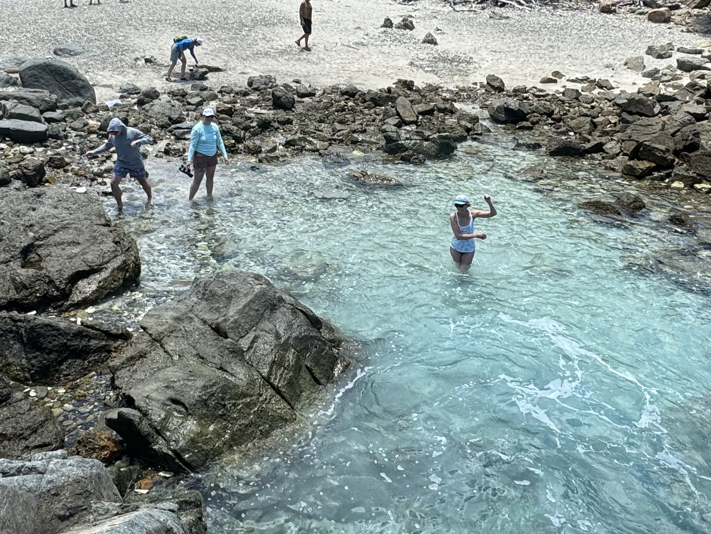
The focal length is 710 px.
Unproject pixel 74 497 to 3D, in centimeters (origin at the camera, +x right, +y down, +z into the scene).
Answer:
(-209, 160, 555)

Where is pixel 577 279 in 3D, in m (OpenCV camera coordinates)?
(3.47, 0.06, 11.56)

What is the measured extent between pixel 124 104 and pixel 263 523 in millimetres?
12733

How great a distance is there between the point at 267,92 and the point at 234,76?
2305 mm

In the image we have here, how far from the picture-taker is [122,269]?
32.8 ft

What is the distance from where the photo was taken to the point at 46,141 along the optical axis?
1447 centimetres

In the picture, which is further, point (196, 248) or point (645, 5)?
point (645, 5)

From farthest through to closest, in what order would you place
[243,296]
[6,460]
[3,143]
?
[3,143] → [243,296] → [6,460]

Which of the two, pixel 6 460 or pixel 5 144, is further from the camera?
pixel 5 144

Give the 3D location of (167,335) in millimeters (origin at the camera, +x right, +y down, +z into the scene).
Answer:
(-2194, 699, 8383)

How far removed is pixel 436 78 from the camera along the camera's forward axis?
69.8 ft

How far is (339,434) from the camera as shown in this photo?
824 centimetres

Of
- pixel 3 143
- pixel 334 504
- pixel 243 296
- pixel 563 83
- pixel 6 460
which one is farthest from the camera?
pixel 563 83

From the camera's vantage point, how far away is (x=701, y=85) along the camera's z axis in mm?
19684

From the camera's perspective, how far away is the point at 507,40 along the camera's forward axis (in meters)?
24.8

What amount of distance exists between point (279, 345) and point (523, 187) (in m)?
7.94

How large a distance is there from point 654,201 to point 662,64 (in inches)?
401

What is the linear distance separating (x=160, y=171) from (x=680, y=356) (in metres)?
9.72

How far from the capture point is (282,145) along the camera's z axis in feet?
51.7

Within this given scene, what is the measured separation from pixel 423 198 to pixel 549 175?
3165 millimetres

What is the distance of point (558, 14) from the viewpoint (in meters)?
28.2

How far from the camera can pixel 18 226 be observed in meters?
9.88

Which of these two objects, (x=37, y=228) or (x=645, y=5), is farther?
(x=645, y=5)
